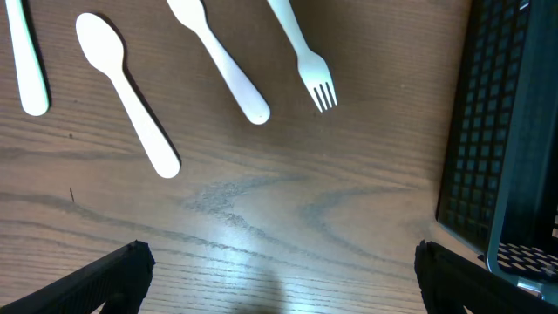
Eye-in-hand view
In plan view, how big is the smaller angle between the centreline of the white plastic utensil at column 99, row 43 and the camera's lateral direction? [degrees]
65

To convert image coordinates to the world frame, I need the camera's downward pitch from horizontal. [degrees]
87

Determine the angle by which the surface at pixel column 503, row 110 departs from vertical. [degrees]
9

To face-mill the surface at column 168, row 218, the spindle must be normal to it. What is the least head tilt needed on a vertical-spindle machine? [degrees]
0

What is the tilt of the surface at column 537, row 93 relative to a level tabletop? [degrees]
1

